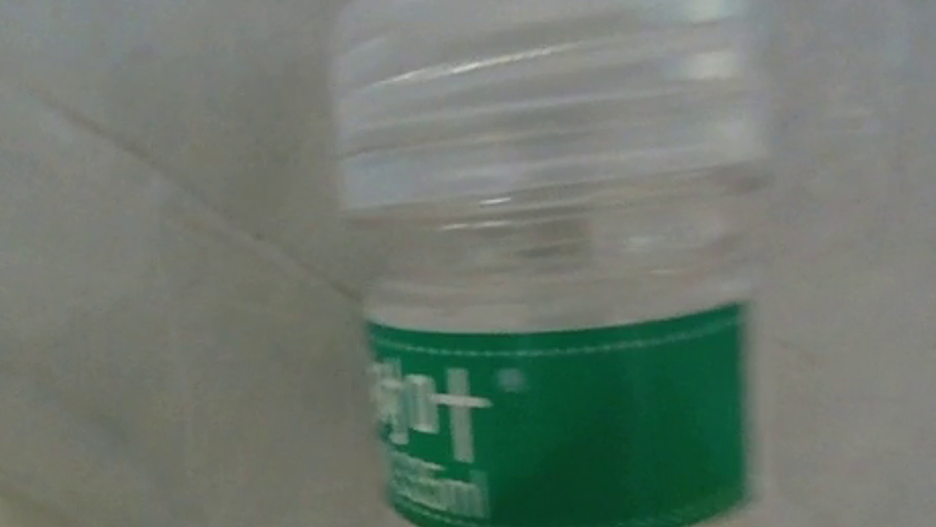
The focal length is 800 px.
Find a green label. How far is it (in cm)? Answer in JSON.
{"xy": [581, 439], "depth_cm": 6.3}
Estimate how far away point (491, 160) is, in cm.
6.6
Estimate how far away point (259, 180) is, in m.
0.096
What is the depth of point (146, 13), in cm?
8.9
